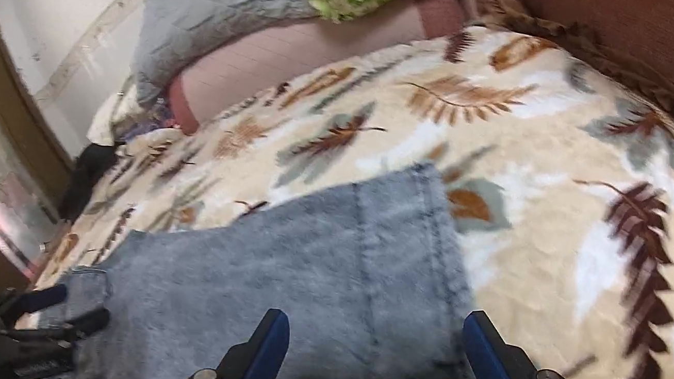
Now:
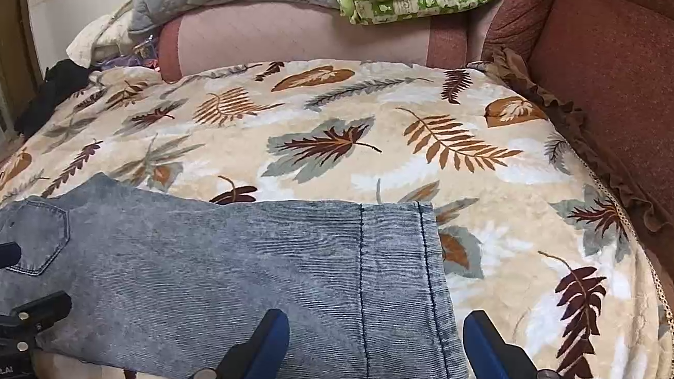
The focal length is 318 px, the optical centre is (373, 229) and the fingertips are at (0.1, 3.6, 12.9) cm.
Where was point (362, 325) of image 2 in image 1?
[367, 308]
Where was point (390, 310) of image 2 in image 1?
[394, 284]
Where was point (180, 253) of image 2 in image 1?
[195, 278]
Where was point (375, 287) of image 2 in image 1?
[378, 263]
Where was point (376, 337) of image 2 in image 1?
[381, 319]
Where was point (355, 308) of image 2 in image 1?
[358, 291]
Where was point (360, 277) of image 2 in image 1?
[362, 256]
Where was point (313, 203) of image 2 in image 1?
[309, 195]
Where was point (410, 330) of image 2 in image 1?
[417, 302]
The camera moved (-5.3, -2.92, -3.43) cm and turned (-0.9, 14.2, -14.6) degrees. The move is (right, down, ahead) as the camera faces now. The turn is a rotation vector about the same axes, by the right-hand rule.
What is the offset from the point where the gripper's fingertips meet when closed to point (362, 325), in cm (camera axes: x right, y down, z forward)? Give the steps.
In image 1: (367, 308)
Lens distortion: small
Without the rotation = (367, 308) rotated by (0.9, -14.2, 14.6) degrees = (267, 292)
Shift in x = 267 - 362 = -95 px
Pixels from centre = 267 - 373 = -106 px
Depth = (focal length × move right - pixels from centre × move ahead) / shift = (318 × (-5.3) - (-106) × (-3.43)) / (-95) = (-1685.4 - 363.58) / (-95) = -2048.98 / (-95) = 21.6 cm
Right of the camera ≈ -0.7 cm
Down from the camera ≈ 6.7 cm
From the fingertips = (right, down, depth) - fingertips = (-0.7, 6.7, 21.6) - (0.1, 3.6, 12.9) = (-0.8, 3.1, 8.7) cm
Is that point where the fingertips would close? no
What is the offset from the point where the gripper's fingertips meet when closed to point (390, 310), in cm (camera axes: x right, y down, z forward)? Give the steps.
In image 1: (394, 284)
Lens distortion: small
Without the rotation = (394, 284) rotated by (0.9, -14.2, 14.6) degrees = (301, 273)
Shift in x = 301 - 390 = -89 px
Pixels from centre = 301 - 373 = -72 px
Depth = (focal length × move right - pixels from centre × move ahead) / shift = (318 × (-5.3) - (-72) × (-3.43)) / (-89) = (-1685.4 - 246.96) / (-89) = -1932.36 / (-89) = 21.7 cm
Right of the camera ≈ 1.2 cm
Down from the camera ≈ 5.7 cm
From the fingertips = (right, down, depth) - fingertips = (1.2, 5.7, 21.7) - (0.1, 3.6, 12.9) = (1.1, 2.1, 8.8) cm
Is that point where the fingertips would close? no
